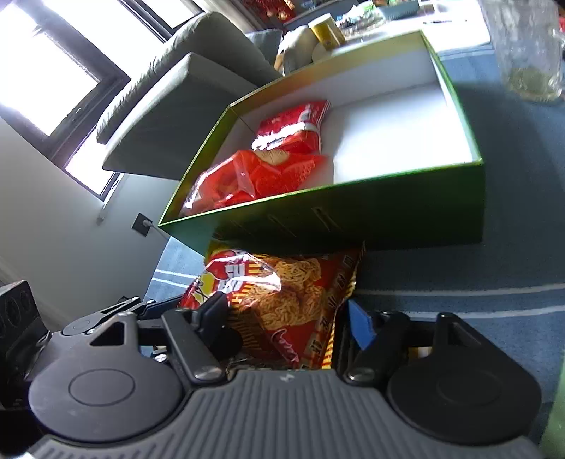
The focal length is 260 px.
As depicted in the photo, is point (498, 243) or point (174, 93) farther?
point (174, 93)

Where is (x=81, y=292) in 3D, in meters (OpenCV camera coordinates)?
(-0.803, 0.227, 0.785)

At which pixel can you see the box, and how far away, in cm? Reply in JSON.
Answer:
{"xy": [371, 219], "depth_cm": 14.0}

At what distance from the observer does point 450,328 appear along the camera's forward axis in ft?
0.241

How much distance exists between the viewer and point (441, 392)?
0.045m

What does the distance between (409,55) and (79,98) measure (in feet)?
4.708

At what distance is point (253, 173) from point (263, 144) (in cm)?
9.9

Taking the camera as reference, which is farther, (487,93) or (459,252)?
(487,93)

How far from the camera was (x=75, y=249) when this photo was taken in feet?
2.582

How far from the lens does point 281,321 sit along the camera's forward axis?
0.114 m

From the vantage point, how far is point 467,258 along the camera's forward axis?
0.416 ft

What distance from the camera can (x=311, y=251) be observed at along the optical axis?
0.652 feet

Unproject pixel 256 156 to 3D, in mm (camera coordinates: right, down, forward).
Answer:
(-24, -64, 207)

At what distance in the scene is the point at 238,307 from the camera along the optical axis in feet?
0.390

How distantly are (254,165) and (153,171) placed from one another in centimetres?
73.2

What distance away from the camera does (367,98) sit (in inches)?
10.41

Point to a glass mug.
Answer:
[526, 46]

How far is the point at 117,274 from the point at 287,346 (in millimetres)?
1093

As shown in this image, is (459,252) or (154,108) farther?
(154,108)
